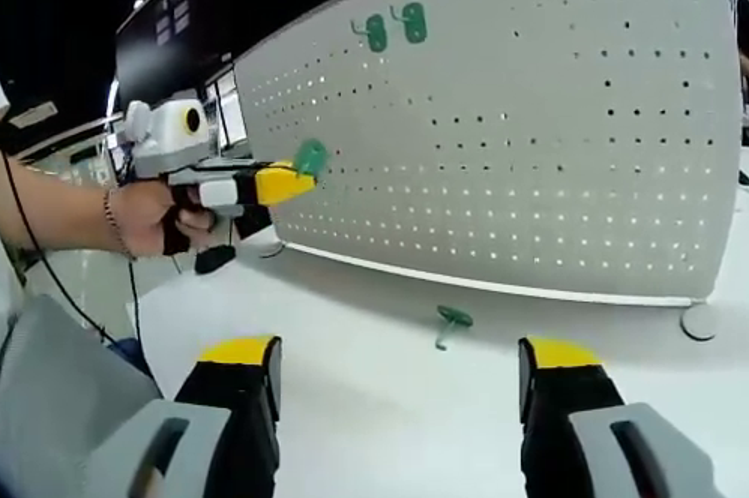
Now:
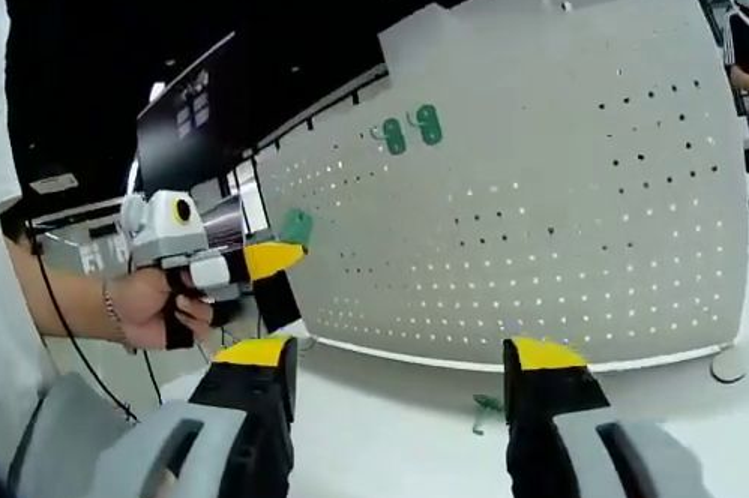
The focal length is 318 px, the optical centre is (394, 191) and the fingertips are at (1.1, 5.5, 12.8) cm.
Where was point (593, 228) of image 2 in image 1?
[578, 145]
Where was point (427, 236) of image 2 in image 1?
[405, 140]
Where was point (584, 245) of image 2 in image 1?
[567, 158]
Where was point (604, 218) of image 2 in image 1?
[590, 136]
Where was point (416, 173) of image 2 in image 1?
[397, 72]
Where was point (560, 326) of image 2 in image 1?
[533, 244]
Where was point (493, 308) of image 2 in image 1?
[465, 217]
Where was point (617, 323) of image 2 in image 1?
[592, 251]
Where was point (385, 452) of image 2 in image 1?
[347, 363]
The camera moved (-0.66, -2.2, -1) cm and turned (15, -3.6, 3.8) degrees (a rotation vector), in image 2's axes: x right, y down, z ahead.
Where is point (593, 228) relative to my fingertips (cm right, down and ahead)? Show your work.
In image 1: (578, 145)
Lens distortion: too large to triangulate
Depth ≈ 25.9 cm
Right of the camera ≈ 18.9 cm
Down from the camera ≈ 3.5 cm
Offset = (right, down, depth) − fingertips = (18.9, 3.5, 25.9) − (1.1, 5.5, 12.8) = (17.8, -2.0, 13.1) cm
Between the fingers? no
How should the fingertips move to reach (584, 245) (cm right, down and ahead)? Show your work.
In image 1: (567, 158)
Lens distortion: too large to triangulate
Depth ≈ 26.6 cm
Right of the camera ≈ 18.4 cm
Down from the camera ≈ 5.2 cm
Offset = (right, down, depth) − fingertips = (18.4, 5.2, 26.6) − (1.1, 5.5, 12.8) = (17.3, -0.3, 13.8) cm
Between the fingers? no
